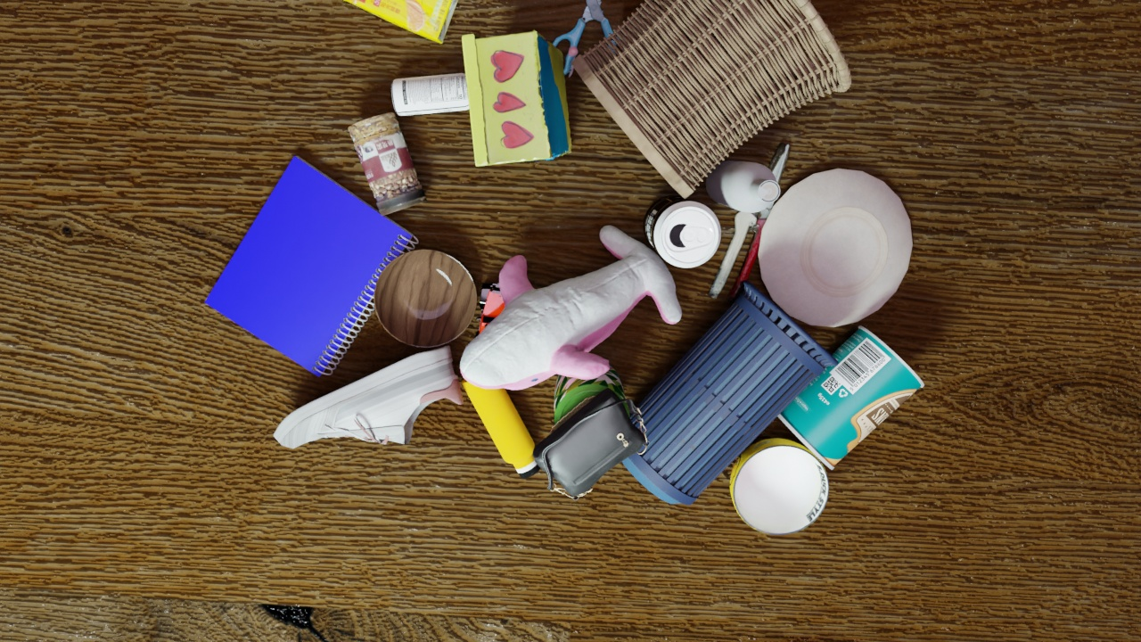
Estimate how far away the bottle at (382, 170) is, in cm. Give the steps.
Opposite edges: (370, 117), (404, 209)
True size: about 11.1 cm
Apparent size = sqrt((404 - 370)^2 + (209 - 117)^2) = 98 px
Focal length: about 820 px
Depth = focal length * true size / apparent size = 820 * 11.1 / 98 = 92.9 cm
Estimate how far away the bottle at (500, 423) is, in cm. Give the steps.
Opposite edges: (475, 386), (526, 477)
True size: about 12.9 cm
Apparent size = sqrt((526 - 475)^2 + (477 - 386)^2) = 104 px
Depth = focal length * true size / apparent size = 820 * 12.9 / 104 = 101.7 cm
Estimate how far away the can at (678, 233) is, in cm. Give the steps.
Opposite edges: (645, 231), (721, 231)
True size: about 8.6 cm
Apparent size = 721 - 645 = 76 px
Depth = focal length * true size / apparent size = 820 * 8.6 / 76 = 92.8 cm
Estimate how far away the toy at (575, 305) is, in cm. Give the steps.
Opposite edges: (459, 362), (676, 288)
True size: about 26.3 cm
Apparent size = sqrt((676 - 459)^2 + (362 - 288)^2) = 229 px
Depth = focal length * true size / apparent size = 820 * 26.3 / 229 = 94.2 cm
